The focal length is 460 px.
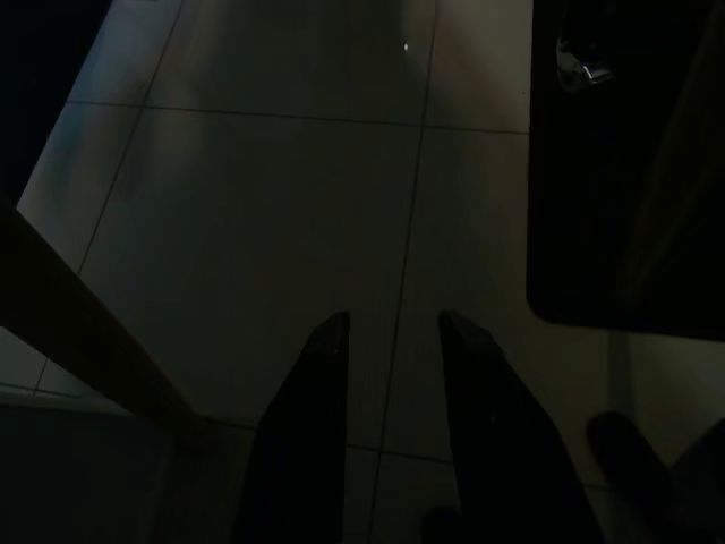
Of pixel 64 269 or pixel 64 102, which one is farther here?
pixel 64 102

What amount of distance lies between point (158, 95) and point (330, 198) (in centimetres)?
43.2

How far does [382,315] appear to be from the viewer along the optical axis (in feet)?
2.48

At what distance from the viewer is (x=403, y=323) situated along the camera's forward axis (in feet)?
2.46

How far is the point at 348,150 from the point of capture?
0.84 meters

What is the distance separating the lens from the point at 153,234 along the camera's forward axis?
829 millimetres

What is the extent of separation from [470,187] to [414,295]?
0.730 feet

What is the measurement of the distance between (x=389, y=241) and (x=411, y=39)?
1.420 feet

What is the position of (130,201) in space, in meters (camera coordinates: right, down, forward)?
(-0.438, -0.139, 0.851)

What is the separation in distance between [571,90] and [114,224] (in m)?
0.89

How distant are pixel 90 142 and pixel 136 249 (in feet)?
0.87

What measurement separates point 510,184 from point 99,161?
784 millimetres

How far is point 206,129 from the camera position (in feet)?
2.88

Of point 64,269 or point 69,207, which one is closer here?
point 64,269

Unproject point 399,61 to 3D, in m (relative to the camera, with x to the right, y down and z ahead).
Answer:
(0.071, -0.420, 0.890)

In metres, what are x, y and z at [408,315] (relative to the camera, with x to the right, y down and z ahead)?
(0.074, 0.067, 0.753)

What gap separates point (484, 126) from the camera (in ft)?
2.75

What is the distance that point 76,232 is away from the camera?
2.760ft

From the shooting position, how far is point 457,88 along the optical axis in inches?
33.99

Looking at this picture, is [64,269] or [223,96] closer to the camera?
[64,269]

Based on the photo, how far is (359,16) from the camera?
3.048ft
